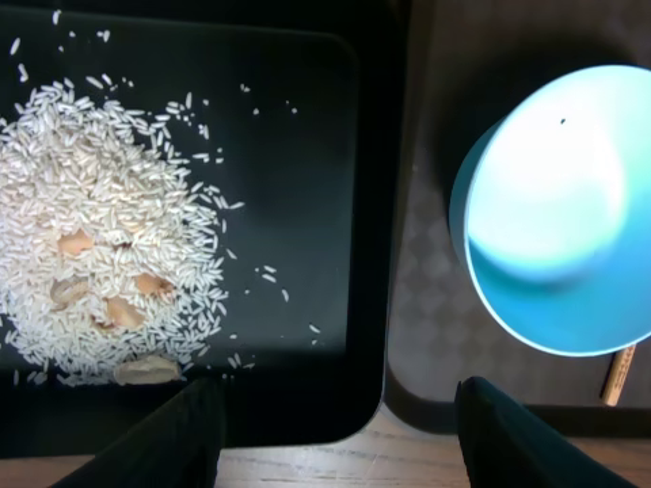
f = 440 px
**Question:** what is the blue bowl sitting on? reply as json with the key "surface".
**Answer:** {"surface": "dark brown tray with a checkered pattern"}

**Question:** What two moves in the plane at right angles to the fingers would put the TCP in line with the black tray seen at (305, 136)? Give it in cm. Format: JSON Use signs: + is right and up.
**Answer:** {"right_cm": -1.4, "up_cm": 2.8}

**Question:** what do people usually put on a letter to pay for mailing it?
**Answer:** a postage stamp

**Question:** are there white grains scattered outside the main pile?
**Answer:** yes, a few

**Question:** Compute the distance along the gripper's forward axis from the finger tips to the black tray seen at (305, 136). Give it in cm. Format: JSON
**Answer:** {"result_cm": 13.2}

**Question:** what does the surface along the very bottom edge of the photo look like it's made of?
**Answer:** wood

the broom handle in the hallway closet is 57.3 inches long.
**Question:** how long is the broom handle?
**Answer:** 57.3 inches

